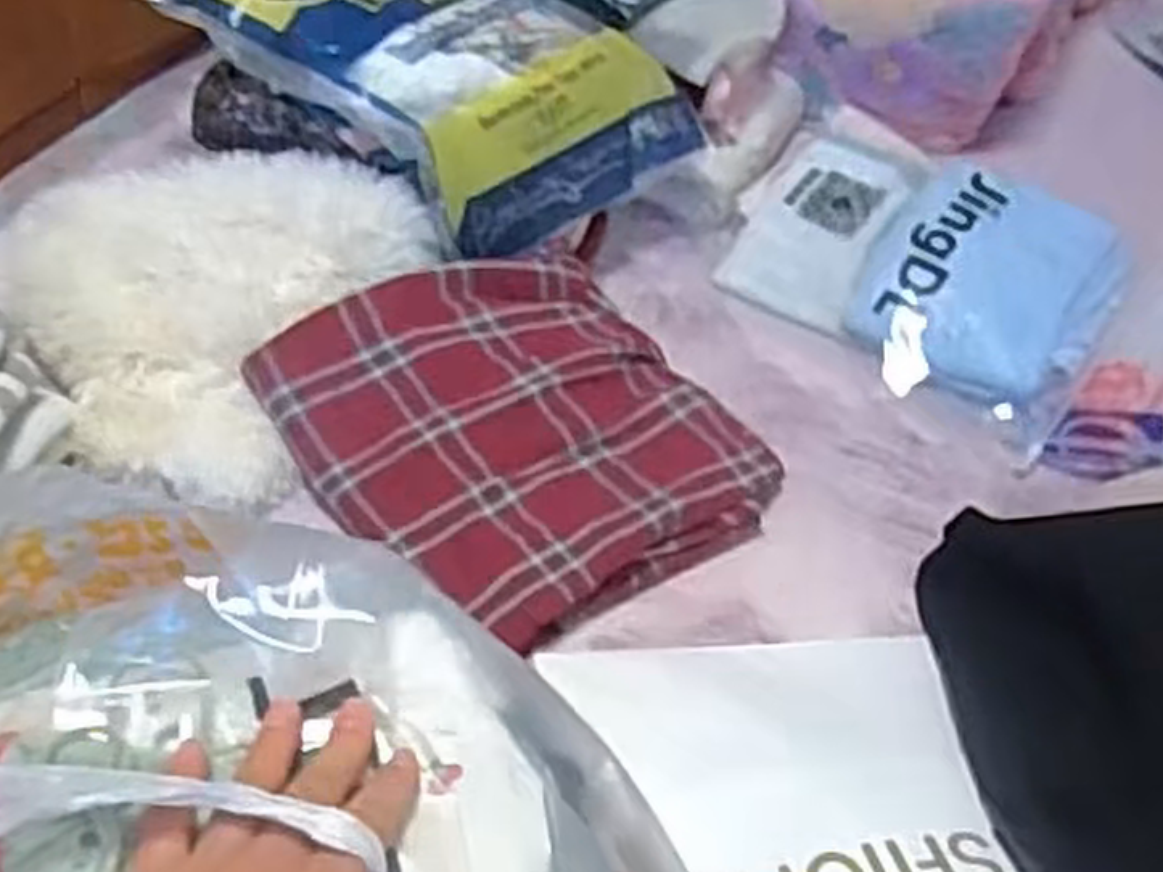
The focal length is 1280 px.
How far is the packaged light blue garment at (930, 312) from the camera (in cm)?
100.1
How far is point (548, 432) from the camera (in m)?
0.826
